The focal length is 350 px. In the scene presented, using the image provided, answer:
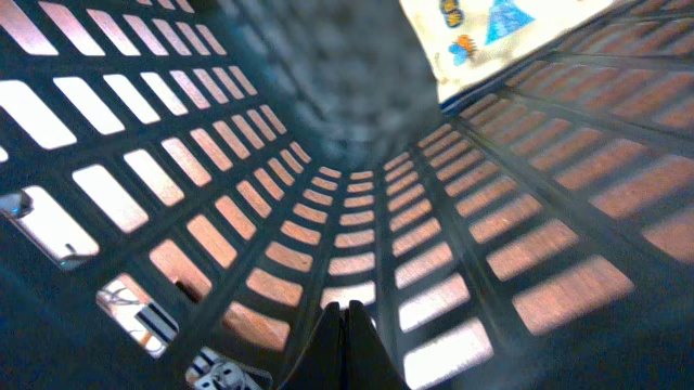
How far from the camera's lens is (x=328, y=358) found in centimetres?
6.4

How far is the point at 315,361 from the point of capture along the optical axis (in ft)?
0.207

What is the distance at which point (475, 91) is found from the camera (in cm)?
28.1

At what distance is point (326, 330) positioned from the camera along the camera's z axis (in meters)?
0.075

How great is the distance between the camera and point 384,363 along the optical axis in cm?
6.2
